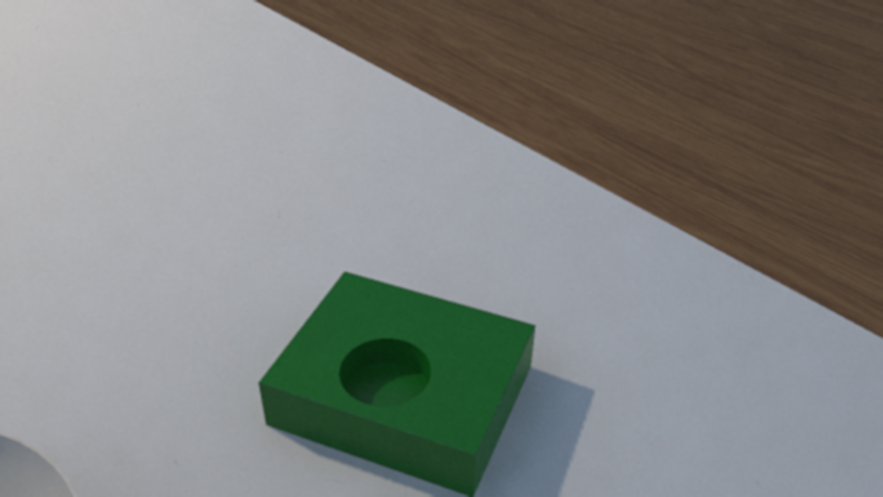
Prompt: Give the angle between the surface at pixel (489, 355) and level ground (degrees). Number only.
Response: 0

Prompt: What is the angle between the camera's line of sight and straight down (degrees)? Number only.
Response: 51

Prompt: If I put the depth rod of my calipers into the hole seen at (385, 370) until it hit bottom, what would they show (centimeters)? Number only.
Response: 2

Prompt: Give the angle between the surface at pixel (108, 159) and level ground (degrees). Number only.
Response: 0

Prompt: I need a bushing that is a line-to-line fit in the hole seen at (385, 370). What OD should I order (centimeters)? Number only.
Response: 5

